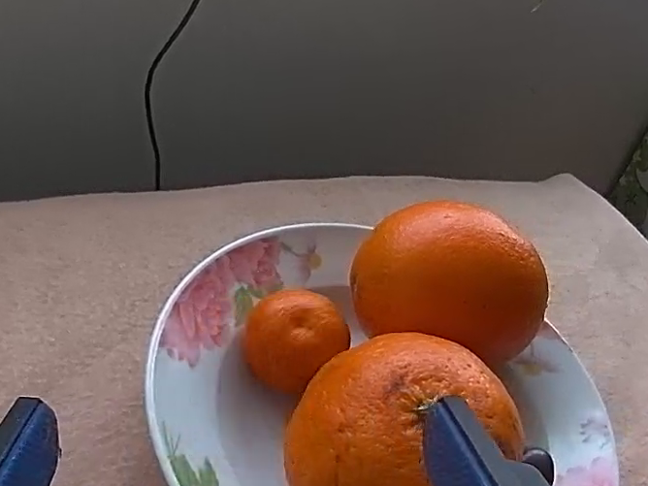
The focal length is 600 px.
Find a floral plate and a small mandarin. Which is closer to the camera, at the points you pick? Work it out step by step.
Floral plate: pixel (193, 437), depth ≈ 17.2 cm
Small mandarin: pixel (296, 340), depth ≈ 20.0 cm
Comparison: 17.2 < 20.0
Closer: floral plate
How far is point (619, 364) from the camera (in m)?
0.275
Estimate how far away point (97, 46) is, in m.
0.377
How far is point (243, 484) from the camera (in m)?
0.172
